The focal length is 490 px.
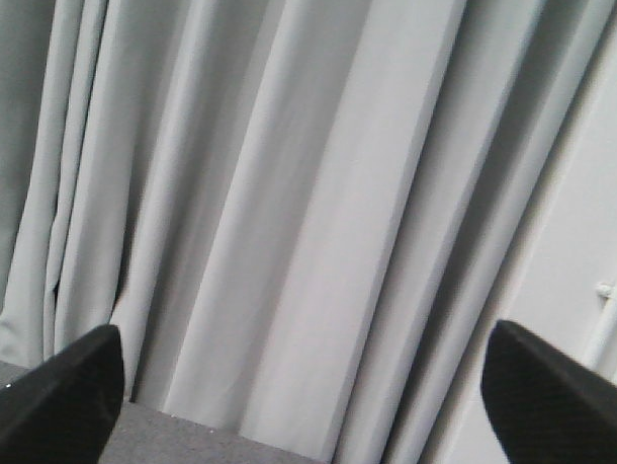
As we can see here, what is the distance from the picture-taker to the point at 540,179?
0.622 m

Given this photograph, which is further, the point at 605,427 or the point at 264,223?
the point at 264,223

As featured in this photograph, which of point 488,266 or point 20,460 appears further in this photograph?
point 488,266

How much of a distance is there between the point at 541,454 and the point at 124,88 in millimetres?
639

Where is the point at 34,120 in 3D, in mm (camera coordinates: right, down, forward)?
(-374, -153, 682)

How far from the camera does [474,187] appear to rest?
63.8cm

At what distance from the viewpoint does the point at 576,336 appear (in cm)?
64.4

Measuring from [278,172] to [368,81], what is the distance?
0.530ft

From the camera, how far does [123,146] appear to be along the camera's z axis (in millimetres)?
650

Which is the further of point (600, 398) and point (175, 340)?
point (175, 340)

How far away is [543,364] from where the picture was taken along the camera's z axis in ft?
0.306

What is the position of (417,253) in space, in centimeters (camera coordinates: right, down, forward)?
(14.2, 2.8, 64.5)

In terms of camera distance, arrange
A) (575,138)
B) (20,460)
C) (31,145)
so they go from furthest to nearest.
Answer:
(31,145) → (575,138) → (20,460)

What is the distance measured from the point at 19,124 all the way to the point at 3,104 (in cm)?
3.2

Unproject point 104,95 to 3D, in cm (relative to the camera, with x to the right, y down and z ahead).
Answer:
(-25.1, -16.8, 61.4)

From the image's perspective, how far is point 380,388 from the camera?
0.689 metres

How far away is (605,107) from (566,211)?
0.127m

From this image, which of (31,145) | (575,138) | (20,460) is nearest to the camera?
(20,460)

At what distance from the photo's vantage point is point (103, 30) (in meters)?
0.610

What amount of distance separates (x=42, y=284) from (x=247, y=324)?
279 mm

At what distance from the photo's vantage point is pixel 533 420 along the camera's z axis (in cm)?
9.7

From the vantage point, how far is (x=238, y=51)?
2.075ft

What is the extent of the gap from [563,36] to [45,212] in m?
0.676
